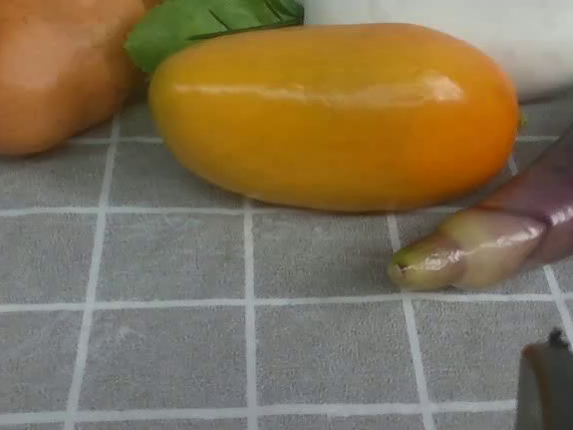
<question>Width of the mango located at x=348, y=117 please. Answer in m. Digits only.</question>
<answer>0.059</answer>
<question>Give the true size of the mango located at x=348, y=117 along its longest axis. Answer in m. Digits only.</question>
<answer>0.113</answer>
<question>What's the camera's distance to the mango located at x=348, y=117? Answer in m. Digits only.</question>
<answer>0.267</answer>
